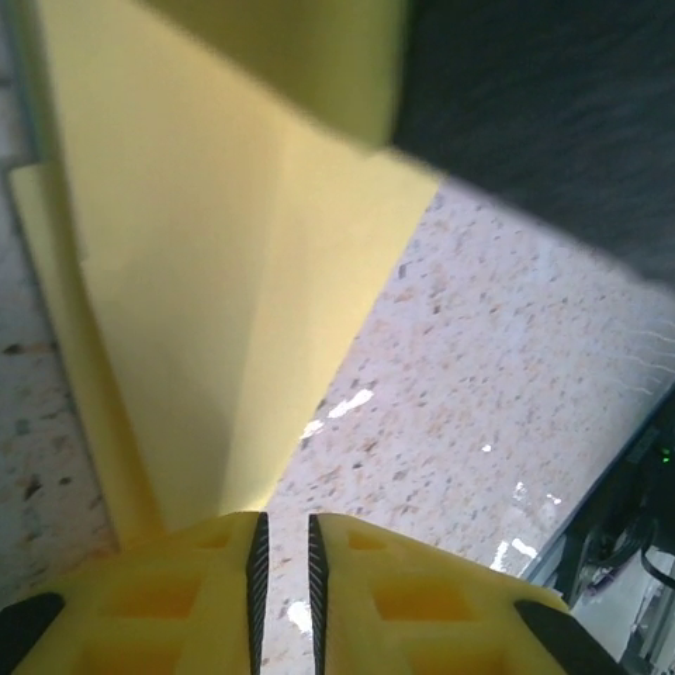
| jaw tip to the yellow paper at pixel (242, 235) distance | 5.1 centimeters. |
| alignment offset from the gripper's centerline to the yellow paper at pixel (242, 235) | 0.7 centimeters to the left, 4.9 centimeters up. |
